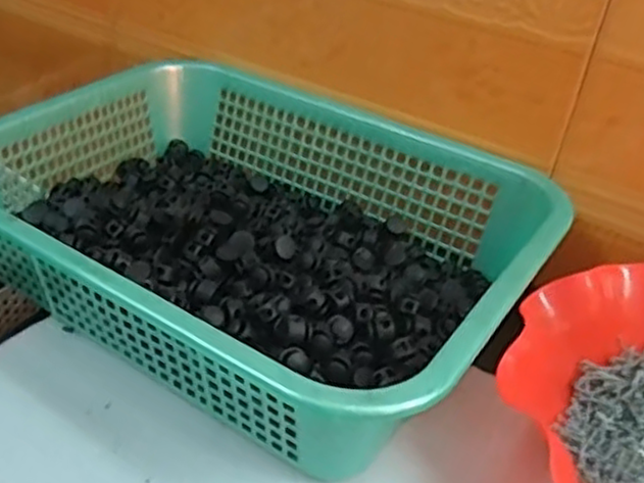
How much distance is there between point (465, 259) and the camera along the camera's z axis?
0.59 meters

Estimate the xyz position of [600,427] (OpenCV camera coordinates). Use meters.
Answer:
(0.166, 0.111, 0.456)

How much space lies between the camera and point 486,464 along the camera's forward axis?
1.491 feet

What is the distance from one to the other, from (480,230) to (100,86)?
13.43 inches

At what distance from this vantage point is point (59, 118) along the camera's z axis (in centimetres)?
58.7

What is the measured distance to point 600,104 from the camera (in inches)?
20.47

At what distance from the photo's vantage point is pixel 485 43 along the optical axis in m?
0.54

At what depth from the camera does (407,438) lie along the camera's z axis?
18.26 inches

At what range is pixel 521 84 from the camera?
541 mm

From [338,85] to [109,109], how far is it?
0.20 metres

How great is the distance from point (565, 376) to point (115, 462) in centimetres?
29.0

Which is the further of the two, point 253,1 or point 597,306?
point 253,1

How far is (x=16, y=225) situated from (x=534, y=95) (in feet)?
1.21

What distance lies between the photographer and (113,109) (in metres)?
0.63

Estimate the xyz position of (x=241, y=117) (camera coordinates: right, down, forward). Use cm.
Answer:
(-7.7, -11.6, 68.0)

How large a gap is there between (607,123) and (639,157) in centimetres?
3.2

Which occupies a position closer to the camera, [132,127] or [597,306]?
[597,306]

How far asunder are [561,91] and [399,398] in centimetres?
28.5

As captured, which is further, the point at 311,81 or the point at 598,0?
the point at 311,81

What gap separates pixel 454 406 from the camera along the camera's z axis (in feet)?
1.61

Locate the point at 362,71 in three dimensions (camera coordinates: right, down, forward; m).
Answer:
(0.032, -0.140, 0.607)
